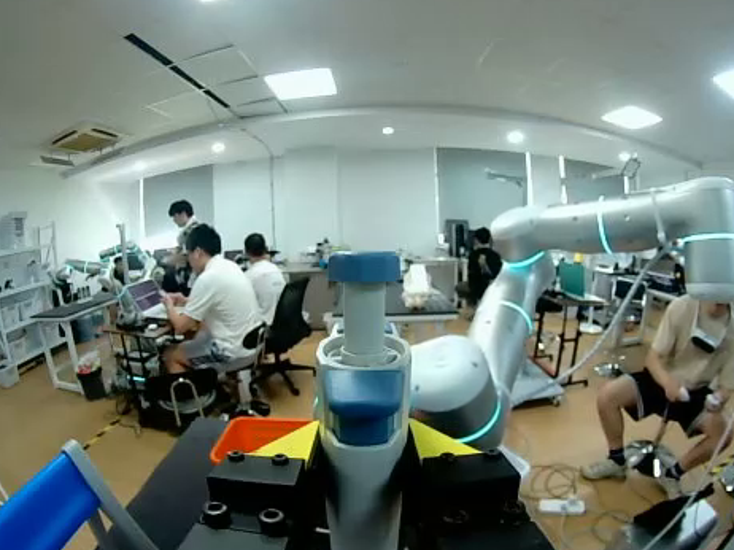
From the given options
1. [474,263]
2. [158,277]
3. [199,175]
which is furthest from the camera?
[199,175]

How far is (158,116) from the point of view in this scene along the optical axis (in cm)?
283.4

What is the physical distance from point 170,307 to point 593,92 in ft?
13.459

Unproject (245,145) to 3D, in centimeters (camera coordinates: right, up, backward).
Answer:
(-171.6, 187.4, -435.8)

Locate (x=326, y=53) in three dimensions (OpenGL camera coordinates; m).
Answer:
(-0.309, 1.763, -2.242)

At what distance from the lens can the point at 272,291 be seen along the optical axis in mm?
2406

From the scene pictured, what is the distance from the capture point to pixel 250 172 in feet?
16.899

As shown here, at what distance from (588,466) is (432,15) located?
9.261 feet

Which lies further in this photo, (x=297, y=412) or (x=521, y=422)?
(x=297, y=412)

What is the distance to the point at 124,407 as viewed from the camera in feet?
6.581

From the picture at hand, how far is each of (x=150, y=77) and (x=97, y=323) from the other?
358.7 centimetres

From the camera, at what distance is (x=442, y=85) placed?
2.929 m

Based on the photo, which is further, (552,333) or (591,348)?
(552,333)

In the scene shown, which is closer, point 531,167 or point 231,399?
point 231,399

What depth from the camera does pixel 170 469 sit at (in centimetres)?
53.2

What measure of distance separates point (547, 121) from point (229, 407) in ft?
14.980

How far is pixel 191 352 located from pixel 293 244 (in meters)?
3.449

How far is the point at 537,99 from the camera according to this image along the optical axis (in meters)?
3.000

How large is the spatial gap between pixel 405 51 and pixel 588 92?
6.348 ft

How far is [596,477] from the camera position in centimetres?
120.4

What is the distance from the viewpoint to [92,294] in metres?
2.757

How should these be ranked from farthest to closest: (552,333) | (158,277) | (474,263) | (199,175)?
1. (199,175)
2. (474,263)
3. (552,333)
4. (158,277)

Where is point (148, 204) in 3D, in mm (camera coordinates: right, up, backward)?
(-4045, 1390, -5250)
